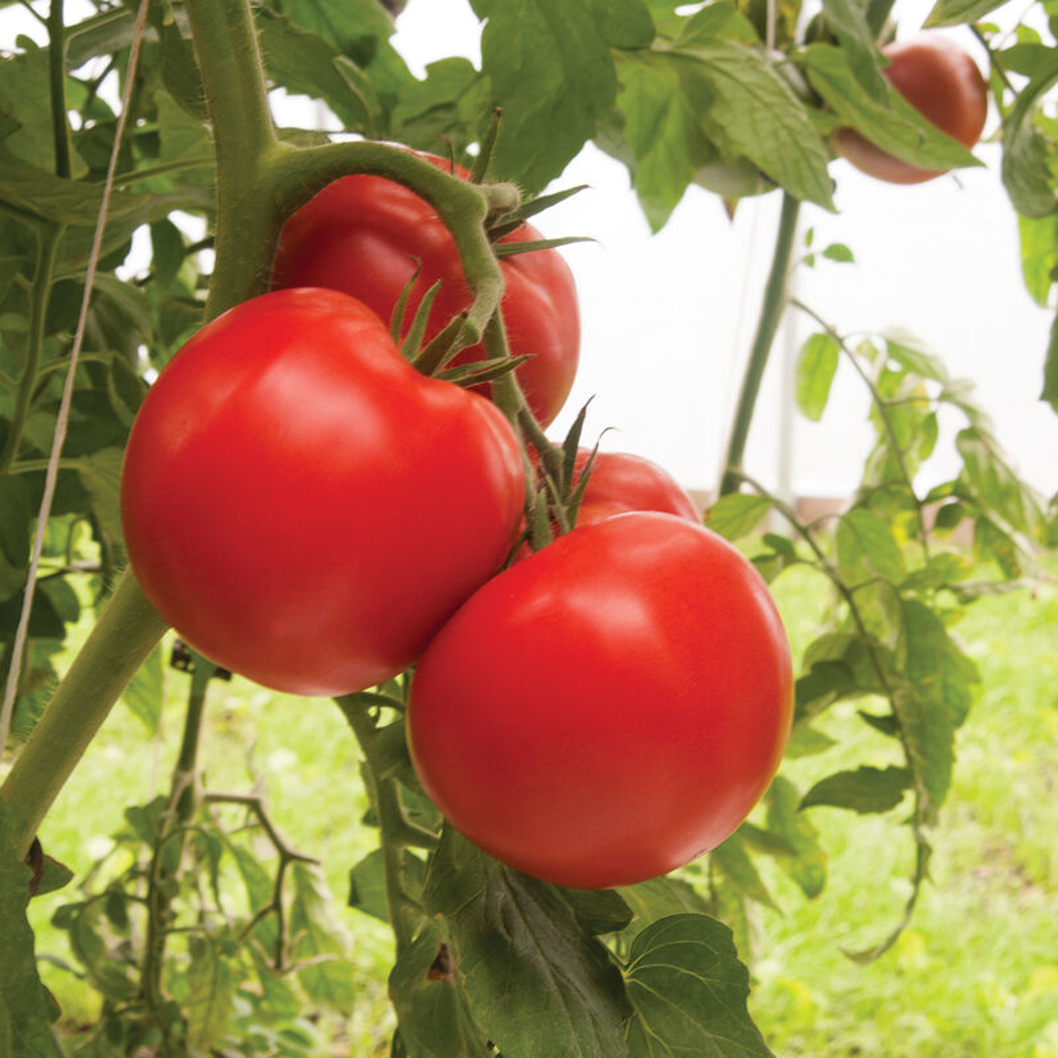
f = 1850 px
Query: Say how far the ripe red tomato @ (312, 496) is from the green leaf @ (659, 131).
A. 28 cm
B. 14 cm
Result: A
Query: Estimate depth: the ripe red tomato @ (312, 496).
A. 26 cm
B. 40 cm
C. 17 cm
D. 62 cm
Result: B
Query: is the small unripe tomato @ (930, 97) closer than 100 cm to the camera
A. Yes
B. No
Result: A
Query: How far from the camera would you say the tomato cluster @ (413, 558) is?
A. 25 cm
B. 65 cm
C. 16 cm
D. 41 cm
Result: D
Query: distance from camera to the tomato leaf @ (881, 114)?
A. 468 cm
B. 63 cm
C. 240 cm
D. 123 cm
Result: B
